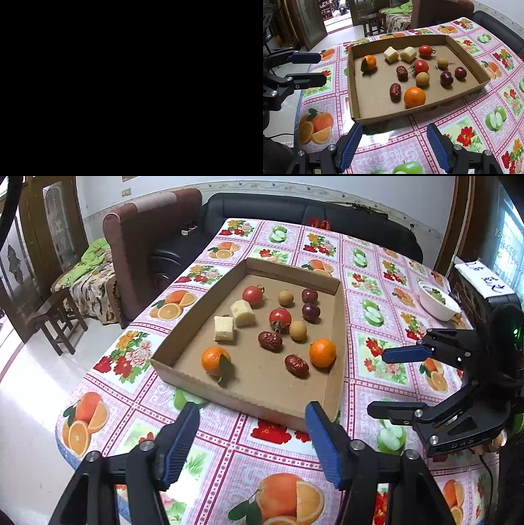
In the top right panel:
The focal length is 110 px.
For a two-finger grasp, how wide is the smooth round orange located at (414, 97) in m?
0.036 meters
